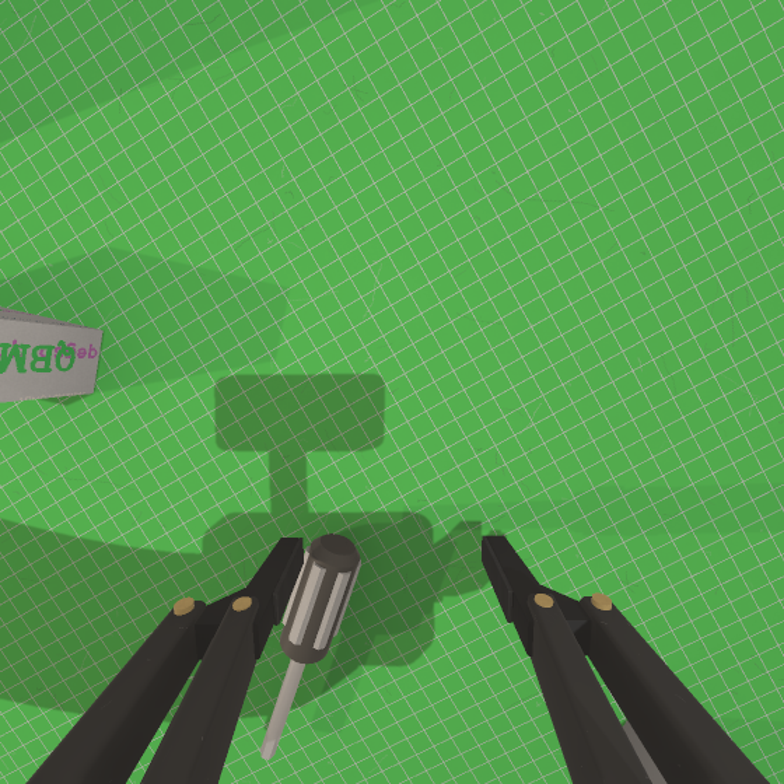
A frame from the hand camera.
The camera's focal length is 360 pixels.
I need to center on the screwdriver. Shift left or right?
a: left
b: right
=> a
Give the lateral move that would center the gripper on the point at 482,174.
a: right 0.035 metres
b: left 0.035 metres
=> a
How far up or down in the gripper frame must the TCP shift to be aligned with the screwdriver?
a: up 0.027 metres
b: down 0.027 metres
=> b
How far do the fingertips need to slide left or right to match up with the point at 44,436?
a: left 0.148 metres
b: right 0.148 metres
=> a
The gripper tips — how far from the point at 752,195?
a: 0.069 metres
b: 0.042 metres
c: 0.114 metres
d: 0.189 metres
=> d
